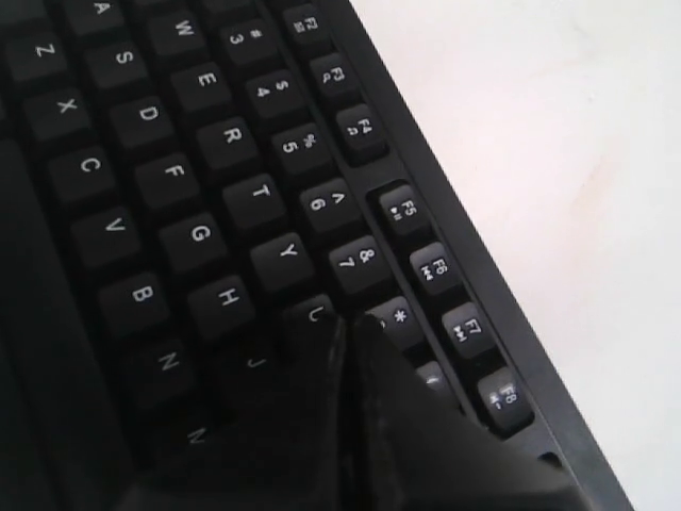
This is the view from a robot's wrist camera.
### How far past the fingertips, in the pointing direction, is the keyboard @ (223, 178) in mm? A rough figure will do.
39 mm.

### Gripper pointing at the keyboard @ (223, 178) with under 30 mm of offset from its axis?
Nope.

